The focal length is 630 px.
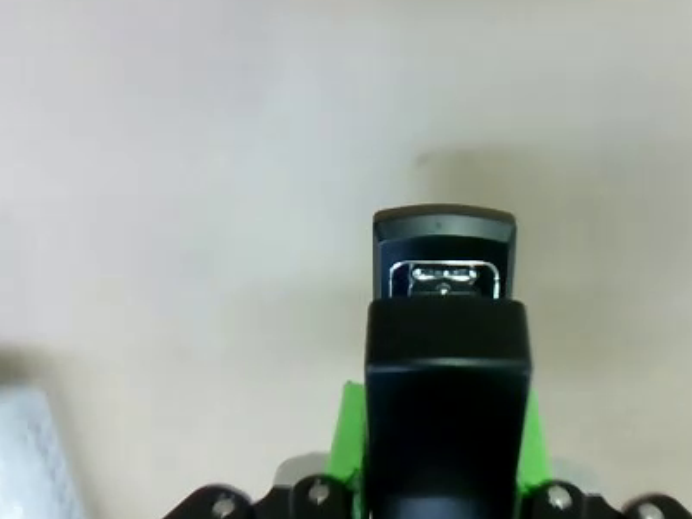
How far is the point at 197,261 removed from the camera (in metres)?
0.22

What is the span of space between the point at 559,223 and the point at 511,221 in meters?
0.06

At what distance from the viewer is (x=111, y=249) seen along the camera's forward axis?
0.726 feet

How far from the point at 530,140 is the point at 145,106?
0.422ft

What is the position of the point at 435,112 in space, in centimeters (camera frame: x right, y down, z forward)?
(2.8, -4.6, 19.0)

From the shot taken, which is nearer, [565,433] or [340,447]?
[340,447]

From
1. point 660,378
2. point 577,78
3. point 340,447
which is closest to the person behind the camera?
point 340,447

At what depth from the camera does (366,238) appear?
0.21m

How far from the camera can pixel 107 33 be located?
19.8cm

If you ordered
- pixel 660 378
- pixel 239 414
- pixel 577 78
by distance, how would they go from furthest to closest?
1. pixel 239 414
2. pixel 660 378
3. pixel 577 78

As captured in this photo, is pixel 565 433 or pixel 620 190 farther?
pixel 565 433

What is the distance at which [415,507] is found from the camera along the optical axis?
0.12 metres

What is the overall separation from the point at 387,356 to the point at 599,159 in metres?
0.12

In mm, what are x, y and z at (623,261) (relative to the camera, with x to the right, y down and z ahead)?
(92, 1, 195)

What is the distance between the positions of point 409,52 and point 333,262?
0.07m

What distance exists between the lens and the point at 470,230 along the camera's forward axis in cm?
13.8

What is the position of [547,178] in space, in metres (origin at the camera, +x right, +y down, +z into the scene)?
(0.064, -0.026, 0.191)

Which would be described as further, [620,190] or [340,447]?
[620,190]

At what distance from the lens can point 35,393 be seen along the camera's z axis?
9.56 inches

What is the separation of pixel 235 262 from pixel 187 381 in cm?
5.4

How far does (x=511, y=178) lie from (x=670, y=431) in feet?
0.39

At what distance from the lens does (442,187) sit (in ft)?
0.65

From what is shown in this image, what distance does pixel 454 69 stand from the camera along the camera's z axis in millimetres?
186
